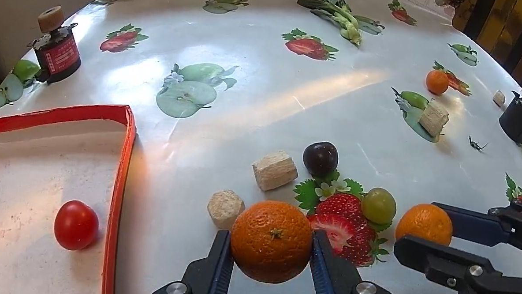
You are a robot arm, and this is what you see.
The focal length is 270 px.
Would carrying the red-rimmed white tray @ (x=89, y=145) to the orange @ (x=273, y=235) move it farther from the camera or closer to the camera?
Closer.
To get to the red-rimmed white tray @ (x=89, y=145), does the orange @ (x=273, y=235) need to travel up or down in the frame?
Up.
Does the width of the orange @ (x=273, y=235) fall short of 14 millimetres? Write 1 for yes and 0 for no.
0
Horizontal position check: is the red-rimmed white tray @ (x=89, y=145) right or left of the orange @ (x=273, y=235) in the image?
Left.
